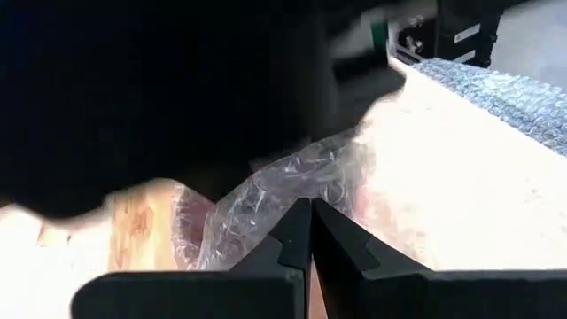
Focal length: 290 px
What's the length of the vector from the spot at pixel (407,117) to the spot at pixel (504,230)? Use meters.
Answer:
0.134 meters
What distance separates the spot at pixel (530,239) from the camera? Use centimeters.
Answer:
18.5 centimeters
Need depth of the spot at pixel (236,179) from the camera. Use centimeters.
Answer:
11.9 centimeters
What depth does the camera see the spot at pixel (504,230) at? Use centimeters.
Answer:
19.3 centimeters
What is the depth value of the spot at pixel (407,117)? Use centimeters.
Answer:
28.7 centimeters
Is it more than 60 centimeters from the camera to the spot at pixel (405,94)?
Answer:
No
